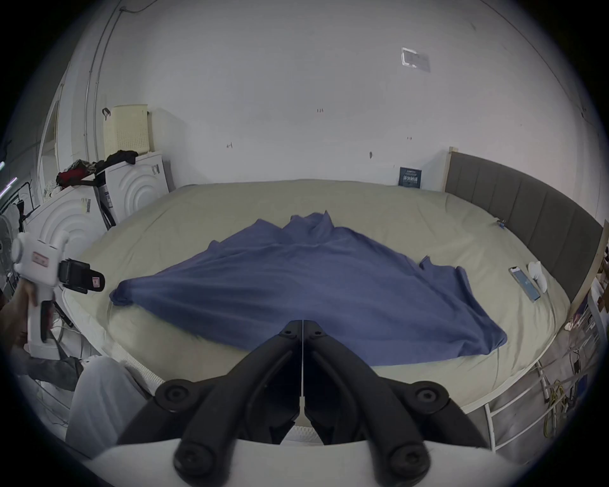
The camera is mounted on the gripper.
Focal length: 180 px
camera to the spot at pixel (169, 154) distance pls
112.7 centimetres.
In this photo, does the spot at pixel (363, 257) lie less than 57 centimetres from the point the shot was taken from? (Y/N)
Y.
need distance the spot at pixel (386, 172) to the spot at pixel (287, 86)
87.9 centimetres.
